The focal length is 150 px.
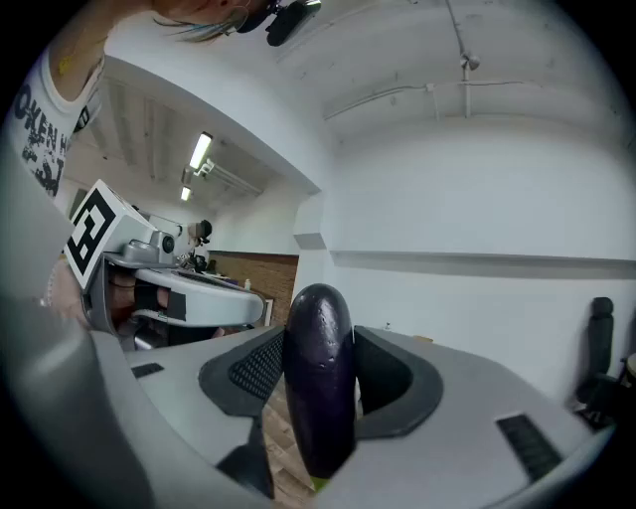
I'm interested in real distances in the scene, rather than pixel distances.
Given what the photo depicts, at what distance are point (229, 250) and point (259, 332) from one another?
14.365 ft

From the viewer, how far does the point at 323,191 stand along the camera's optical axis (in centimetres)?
168.4

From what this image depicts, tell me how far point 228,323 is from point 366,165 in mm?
1999

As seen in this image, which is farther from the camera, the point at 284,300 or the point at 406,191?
the point at 284,300

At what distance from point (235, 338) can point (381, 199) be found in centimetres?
161.8

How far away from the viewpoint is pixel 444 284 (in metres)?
1.029

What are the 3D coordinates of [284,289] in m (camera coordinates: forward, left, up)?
(2.228, 0.545, -0.575)

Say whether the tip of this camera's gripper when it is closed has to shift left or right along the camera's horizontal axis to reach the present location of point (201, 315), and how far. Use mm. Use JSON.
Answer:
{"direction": "left", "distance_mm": 78}

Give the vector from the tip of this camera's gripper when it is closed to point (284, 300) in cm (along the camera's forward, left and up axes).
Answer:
(206.5, 53.0, -67.8)

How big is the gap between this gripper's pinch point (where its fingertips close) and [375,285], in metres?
1.439

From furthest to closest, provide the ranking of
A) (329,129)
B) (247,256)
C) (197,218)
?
(197,218) > (247,256) > (329,129)

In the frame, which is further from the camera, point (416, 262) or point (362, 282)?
point (362, 282)

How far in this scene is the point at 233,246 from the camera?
3588 mm

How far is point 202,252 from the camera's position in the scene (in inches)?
214.20

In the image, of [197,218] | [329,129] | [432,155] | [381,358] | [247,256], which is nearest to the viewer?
[381,358]

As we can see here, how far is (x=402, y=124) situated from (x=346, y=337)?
240.6 centimetres

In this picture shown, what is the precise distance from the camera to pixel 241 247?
3.208 m

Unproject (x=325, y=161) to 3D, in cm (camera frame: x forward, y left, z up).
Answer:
(176.7, -6.8, 117.9)

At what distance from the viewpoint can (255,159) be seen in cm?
265.8

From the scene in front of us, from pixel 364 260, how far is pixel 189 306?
5.137 feet

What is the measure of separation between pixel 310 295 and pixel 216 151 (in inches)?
138.78

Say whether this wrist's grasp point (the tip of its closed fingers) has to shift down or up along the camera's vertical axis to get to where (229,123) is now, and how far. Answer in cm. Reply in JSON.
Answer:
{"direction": "up", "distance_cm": 108.4}

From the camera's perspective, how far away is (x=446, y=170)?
3.457 ft

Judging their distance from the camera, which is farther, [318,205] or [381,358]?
[318,205]

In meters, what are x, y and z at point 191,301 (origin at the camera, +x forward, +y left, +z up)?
(0.082, 0.089, -0.034)

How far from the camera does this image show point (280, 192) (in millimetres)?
2760

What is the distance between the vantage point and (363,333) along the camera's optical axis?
3.60 inches
